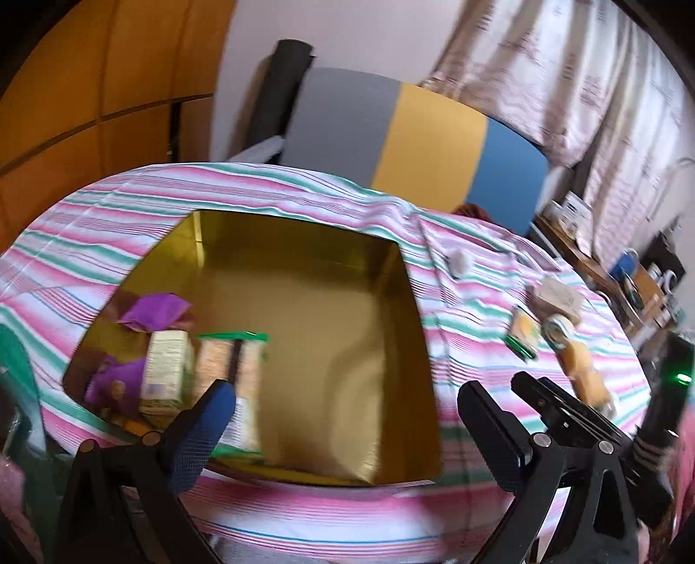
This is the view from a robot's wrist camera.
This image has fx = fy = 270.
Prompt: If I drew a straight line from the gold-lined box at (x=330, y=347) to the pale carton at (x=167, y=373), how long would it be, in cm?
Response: 15.2 cm.

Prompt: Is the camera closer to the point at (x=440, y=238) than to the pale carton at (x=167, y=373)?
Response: No.

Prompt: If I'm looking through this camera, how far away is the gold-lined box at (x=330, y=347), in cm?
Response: 25.6 cm.

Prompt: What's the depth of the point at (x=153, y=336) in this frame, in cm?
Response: 17.0 cm.

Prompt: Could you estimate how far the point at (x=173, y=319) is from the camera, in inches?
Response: 8.3 in.

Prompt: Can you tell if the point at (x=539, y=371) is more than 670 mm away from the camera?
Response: No.

